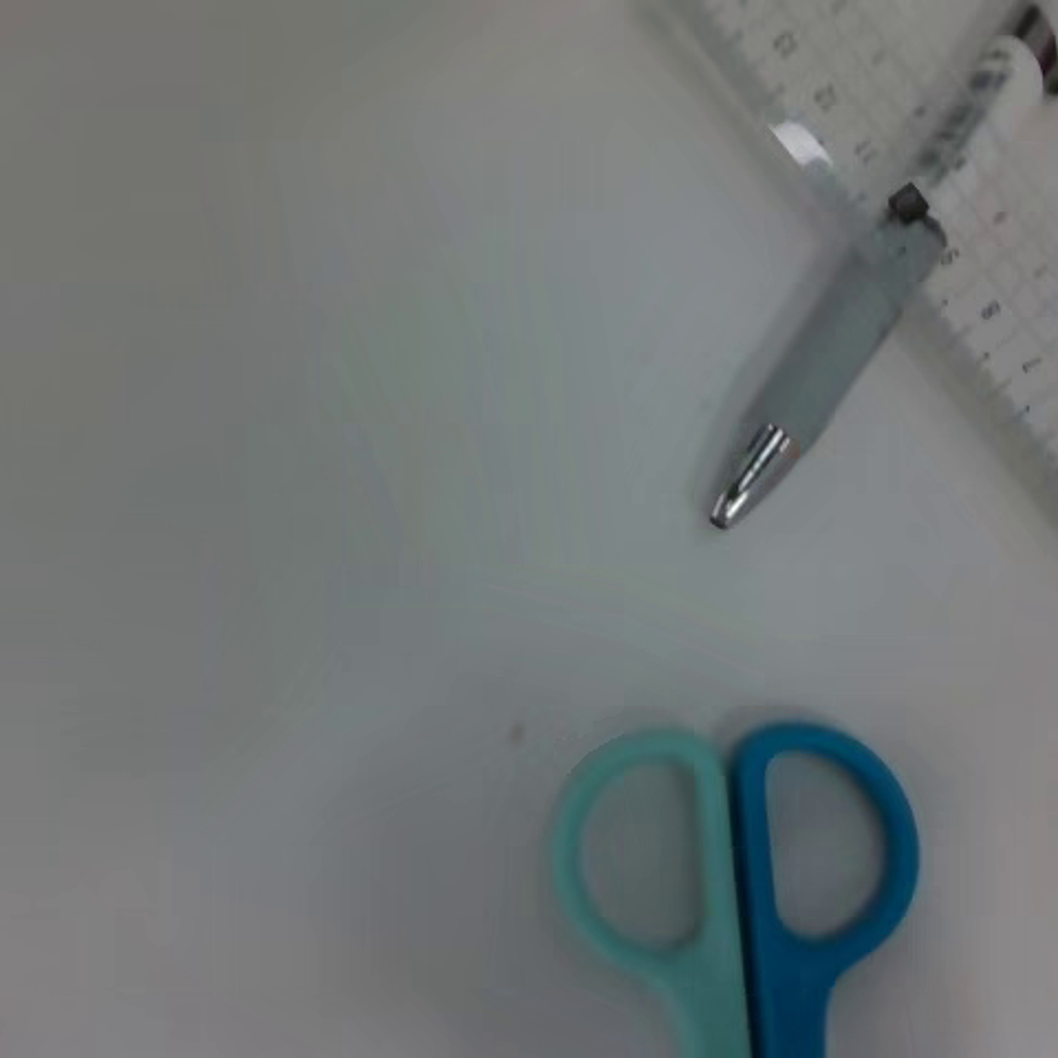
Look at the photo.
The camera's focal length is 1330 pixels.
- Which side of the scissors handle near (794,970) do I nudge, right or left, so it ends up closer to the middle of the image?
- right
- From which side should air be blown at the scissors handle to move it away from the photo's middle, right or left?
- left
